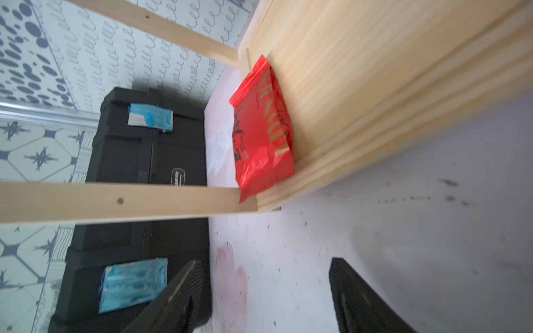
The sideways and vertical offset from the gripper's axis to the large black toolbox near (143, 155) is 20.6 centimeters to the left and 4.3 centimeters down.
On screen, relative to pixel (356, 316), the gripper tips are higher.
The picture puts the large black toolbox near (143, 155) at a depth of 31.5 centimeters.
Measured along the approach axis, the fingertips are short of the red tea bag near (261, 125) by 6.2 centimeters.
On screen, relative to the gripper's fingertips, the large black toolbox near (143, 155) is higher.
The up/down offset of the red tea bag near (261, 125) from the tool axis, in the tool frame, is 5.2 centimeters up.
